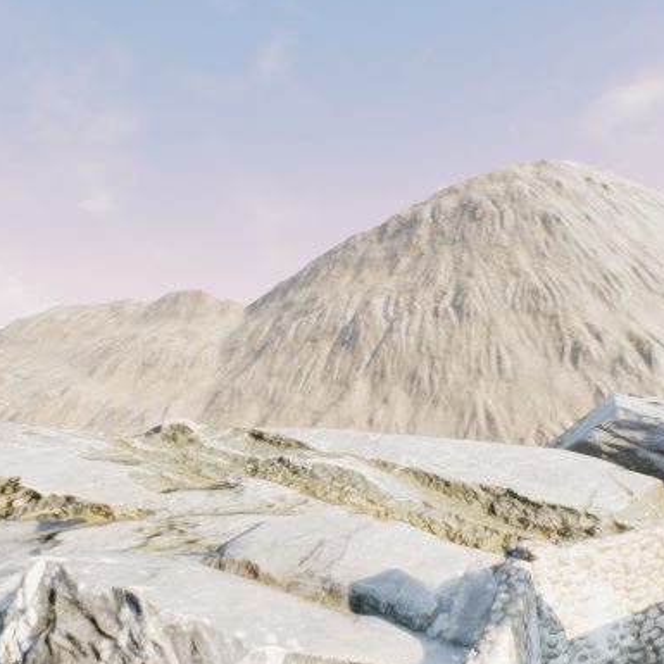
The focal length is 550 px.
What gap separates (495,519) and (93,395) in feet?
229

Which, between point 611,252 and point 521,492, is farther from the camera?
point 611,252

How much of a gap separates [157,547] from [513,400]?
1669 inches

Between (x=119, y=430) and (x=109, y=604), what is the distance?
62.4 m

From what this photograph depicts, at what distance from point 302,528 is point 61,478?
6.72 metres

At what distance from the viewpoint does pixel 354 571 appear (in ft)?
28.7

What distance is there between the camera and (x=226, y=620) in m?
6.31

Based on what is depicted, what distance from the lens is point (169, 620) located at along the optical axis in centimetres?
603

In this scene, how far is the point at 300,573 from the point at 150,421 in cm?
5988

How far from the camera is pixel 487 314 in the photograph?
199 feet

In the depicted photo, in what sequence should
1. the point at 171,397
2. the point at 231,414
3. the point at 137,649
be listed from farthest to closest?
the point at 171,397
the point at 231,414
the point at 137,649

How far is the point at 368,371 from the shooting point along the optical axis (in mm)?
59466

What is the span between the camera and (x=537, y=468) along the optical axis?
1698 centimetres

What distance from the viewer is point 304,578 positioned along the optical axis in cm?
861

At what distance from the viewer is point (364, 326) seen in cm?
6655

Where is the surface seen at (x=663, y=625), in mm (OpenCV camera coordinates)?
(6956, 6179, 10923)

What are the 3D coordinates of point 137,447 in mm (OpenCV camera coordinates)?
(-5593, 3405, 15984)

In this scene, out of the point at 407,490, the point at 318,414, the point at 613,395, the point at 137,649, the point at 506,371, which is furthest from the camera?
the point at 318,414

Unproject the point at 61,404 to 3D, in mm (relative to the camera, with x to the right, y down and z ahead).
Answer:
(-34370, 9568, 71371)

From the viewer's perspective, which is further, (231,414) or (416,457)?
(231,414)

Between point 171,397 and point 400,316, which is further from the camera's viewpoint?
point 171,397

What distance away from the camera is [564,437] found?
27.2 metres

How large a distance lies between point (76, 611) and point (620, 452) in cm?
1905
